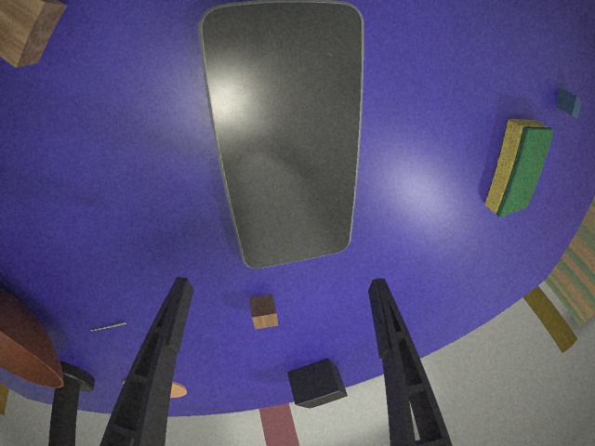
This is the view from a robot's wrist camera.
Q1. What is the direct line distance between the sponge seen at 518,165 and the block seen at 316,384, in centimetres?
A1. 34.4 cm.

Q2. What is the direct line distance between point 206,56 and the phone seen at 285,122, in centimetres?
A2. 4.9 cm.

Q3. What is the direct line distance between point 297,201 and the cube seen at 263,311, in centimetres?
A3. 9.8 cm.

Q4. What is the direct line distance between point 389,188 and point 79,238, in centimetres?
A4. 21.9 cm.

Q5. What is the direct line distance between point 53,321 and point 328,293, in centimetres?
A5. 29.9 cm.

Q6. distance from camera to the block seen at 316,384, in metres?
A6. 0.302 m.

